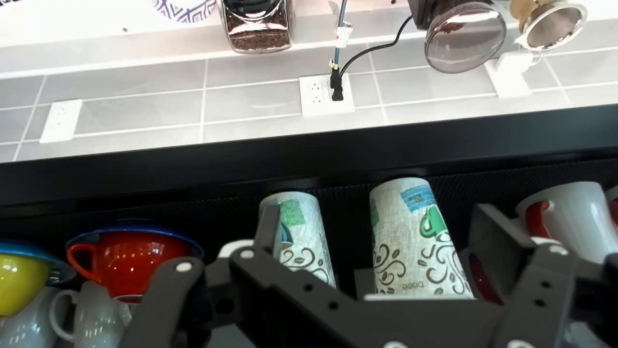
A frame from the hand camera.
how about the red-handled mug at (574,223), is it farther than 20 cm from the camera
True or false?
true
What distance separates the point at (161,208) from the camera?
34.1 cm
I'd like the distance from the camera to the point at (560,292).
8.8 cm
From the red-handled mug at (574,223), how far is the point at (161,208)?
41.2 cm
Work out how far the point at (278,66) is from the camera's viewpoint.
86.2 cm
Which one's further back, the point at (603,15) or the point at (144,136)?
the point at (603,15)
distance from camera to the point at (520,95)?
81.0 cm
